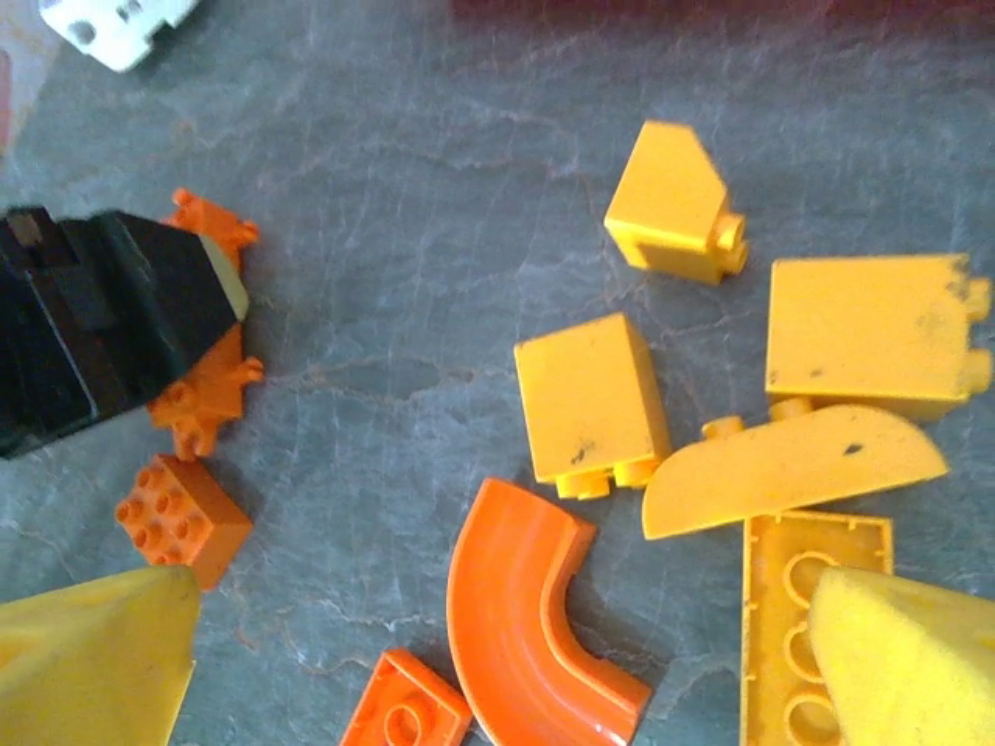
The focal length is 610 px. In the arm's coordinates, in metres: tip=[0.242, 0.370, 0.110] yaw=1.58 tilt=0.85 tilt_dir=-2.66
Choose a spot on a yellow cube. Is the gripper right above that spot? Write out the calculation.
Yellow cube: at (596, 420)
Spot straight below the gripper: (650, 571)
Gap right in the image ~ -0.004 m
Gap up in the image ~ 0.038 m
Image right, in the arm's axes = (cos(yaw), sin(yaw)) = (cos(1.58), sin(1.58)) = (-0.009, 1.000)
Image up, in the arm's axes = (-sin(yaw), cos(yaw)) = (-1.000, -0.009)
Move = gap right * image right + gap up * image up = -0.004 * (-0.009, 1.000) + 0.038 * (-1.000, -0.009) = (-0.038, -0.004) m
New position = tip + move = (0.242, 0.370) + (-0.038, -0.004) = (0.204, 0.366) m
Length of the move = sqrt((-0.038)**2 + (-0.004)**2) = 0.038 m
Lined up (within 0.02 m)? 0.038 >= 0.02, so no
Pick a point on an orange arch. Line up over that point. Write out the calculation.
Orange arch: at (537, 690)
Spot straight below the gripper: (650, 571)
Gap right in the image ~ -0.029 m
Gap up in the image ~ -0.031 m
Image right, in the arm's axes = (cos(yaw), sin(yaw)) = (cos(1.58), sin(1.58)) = (-0.009, 1.000)
Image up, in the arm's axes = (-sin(yaw), cos(yaw)) = (-1.000, -0.009)
Move = gap right * image right + gap up * image up = -0.029 * (-0.009, 1.000) + (-0.031) * (-1.000, -0.009) = (0.031, -0.029) m
New position = tip + move = (0.242, 0.370) + (0.031, -0.029) = (0.273, 0.341) m
Length of the move = sqrt(0.031**2 + (-0.029)**2) = 0.042 m
Lined up before the move (within 0.02 m)? 0.042 >= 0.02, so no
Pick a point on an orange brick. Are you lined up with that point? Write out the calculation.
Orange brick: at (178, 516)
Spot straight below the gripper: (650, 571)
Gap right in the image ~ -0.171 m
Gap up in the image ~ 0.017 m
Image right, in the arm's axes = (cos(yaw), sin(yaw)) = (cos(1.58), sin(1.58)) = (-0.009, 1.000)
Image up, in the arm's axes = (-sin(yaw), cos(yaw)) = (-1.000, -0.009)
Move = gap right * image right + gap up * image up = -0.171 * (-0.009, 1.000) + 0.017 * (-1.000, -0.009) = (-0.015, -0.171) m
New position = tip + move = (0.242, 0.370) + (-0.015, -0.171) = (0.227, 0.199) m
Length of the move = sqrt((-0.015)**2 + (-0.171)**2) = 0.172 m
Lined up (within 0.02 m)? 0.172 >= 0.02, so no
